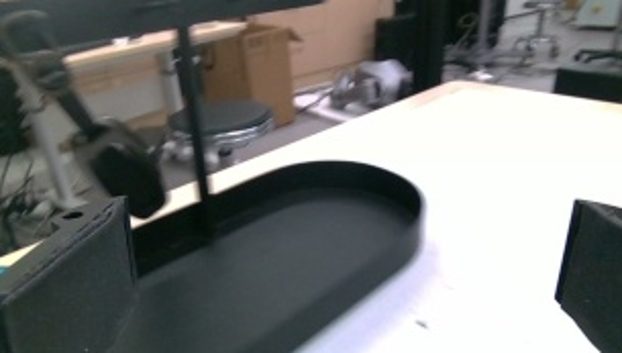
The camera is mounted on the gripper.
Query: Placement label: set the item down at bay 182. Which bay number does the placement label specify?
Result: The placement label specifies bay 182.
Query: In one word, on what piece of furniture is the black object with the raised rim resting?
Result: Table
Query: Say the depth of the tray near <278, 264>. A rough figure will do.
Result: around 33 cm
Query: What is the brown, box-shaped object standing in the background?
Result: It is a cardboard box.
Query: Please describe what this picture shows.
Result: The picture shows a black tray with rounded corners on a pale tabletop, with dark gripper jaws at the edges and a cluttered room containing a stool and a cardboard box in the background.
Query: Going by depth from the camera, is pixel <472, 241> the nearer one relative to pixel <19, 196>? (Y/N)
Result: Y
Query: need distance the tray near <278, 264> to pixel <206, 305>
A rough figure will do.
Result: around 6 cm
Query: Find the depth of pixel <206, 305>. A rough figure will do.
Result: around 29 cm
